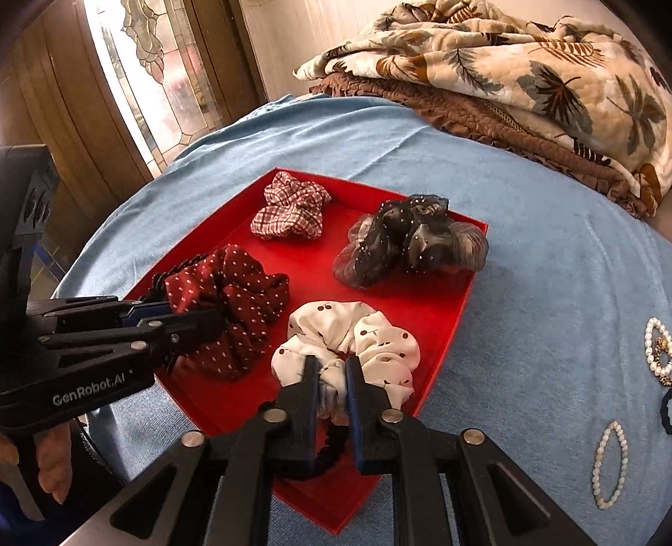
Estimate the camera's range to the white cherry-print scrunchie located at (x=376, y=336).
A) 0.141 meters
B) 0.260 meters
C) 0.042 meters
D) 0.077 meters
A
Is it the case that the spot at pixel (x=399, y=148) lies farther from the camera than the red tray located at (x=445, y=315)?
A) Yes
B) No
A
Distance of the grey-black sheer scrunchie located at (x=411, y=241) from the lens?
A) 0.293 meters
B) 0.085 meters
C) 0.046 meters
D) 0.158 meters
D
